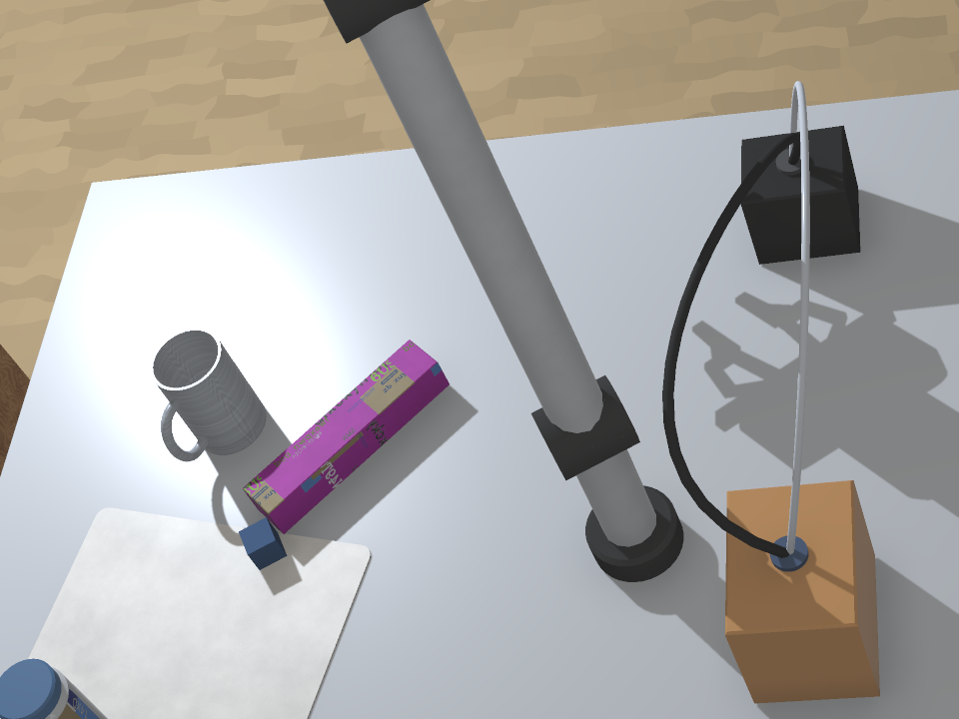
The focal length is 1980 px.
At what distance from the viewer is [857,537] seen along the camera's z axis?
1506 mm

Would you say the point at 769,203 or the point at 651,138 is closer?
the point at 769,203

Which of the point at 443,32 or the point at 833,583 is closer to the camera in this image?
the point at 833,583

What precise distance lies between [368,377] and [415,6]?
0.64m

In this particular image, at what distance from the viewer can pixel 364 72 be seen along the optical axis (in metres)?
3.09

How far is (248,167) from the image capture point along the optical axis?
210.0 centimetres

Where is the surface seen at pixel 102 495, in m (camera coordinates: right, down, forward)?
(-0.360, 0.130, 1.895)

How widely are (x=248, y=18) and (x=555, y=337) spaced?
75.97 inches

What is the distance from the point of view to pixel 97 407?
196.4cm

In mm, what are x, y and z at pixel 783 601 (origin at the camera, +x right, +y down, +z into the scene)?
(226, 180, 1476)

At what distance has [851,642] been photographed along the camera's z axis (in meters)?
1.47

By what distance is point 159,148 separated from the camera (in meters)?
3.13

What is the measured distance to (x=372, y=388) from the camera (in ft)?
5.97

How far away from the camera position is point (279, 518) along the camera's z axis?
178.5cm

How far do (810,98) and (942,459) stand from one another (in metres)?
1.23

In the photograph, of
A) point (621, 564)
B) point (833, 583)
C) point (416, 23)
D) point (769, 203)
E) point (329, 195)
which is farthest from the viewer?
point (329, 195)

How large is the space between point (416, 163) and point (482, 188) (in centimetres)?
69.5
